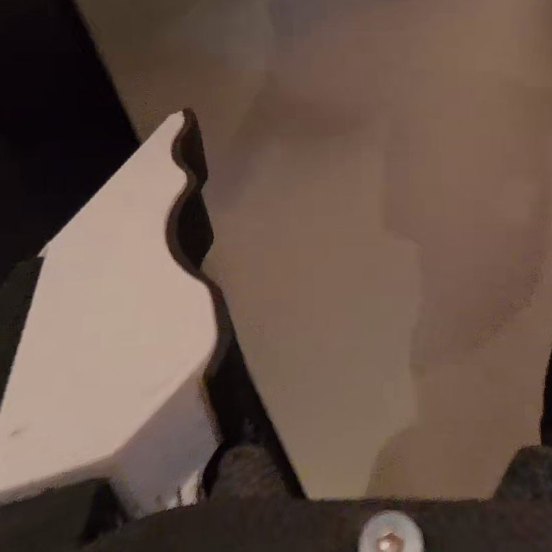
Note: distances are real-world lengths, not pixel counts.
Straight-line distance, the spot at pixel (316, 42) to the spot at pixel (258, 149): 2.0 in.
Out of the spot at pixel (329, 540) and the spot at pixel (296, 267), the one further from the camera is the spot at pixel (296, 267).
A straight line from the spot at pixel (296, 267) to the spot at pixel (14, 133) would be 5.8 in long.
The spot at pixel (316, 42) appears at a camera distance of 8.7 in.
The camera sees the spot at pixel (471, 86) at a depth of 7.7 in.
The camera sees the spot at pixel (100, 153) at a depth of 10.2 in.
